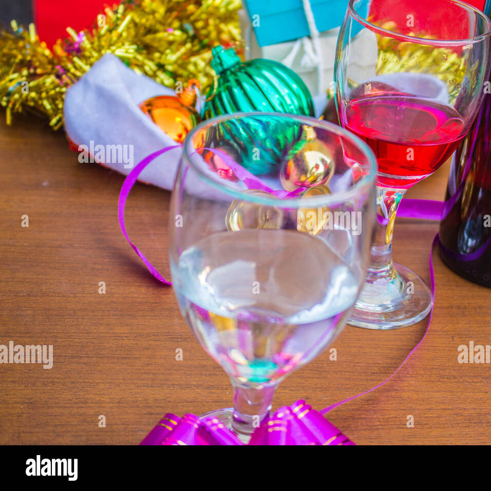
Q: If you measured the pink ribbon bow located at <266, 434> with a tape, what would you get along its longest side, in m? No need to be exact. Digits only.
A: 0.08
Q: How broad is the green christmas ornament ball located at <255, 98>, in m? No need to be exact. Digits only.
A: 0.07
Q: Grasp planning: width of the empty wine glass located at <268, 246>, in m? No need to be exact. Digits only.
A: 0.08
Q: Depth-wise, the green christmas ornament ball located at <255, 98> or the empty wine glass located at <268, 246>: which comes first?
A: empty wine glass
